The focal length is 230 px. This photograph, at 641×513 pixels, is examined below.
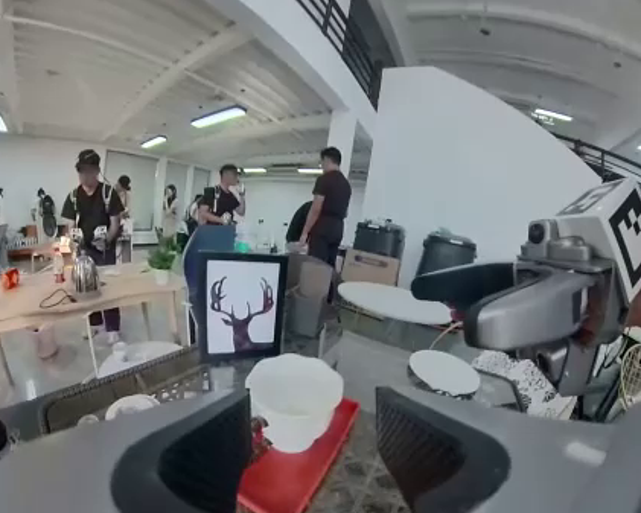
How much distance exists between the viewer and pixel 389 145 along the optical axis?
3.051m

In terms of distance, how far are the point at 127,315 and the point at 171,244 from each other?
1.585m

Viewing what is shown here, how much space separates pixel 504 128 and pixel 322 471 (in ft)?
12.100

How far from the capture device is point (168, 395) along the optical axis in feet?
0.899

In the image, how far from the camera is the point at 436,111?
2700mm

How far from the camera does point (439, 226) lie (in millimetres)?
2773

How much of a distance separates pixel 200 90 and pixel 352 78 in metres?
2.003

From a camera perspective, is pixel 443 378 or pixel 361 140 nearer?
pixel 443 378

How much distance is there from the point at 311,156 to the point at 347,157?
2.335 meters

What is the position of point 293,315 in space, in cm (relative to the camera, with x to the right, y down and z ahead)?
(-6.5, 14.1, 53.0)

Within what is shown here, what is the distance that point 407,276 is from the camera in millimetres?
2966

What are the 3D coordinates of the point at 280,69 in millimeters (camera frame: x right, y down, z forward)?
(-422, -2082, 2164)

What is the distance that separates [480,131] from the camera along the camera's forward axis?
8.064 feet

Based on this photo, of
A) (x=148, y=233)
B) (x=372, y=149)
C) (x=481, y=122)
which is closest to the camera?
(x=481, y=122)

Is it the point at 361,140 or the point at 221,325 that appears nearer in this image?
the point at 221,325

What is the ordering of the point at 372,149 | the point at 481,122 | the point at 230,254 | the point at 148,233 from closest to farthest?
the point at 230,254 → the point at 481,122 → the point at 372,149 → the point at 148,233

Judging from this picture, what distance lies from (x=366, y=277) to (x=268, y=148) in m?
3.657

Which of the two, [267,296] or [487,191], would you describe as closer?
[267,296]

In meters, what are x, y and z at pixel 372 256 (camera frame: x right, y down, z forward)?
(0.562, -0.003, 2.465)

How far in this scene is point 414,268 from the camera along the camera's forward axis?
2.923 meters

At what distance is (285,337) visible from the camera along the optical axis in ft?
1.656

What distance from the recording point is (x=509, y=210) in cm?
237.3

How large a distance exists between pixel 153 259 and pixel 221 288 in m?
1.164
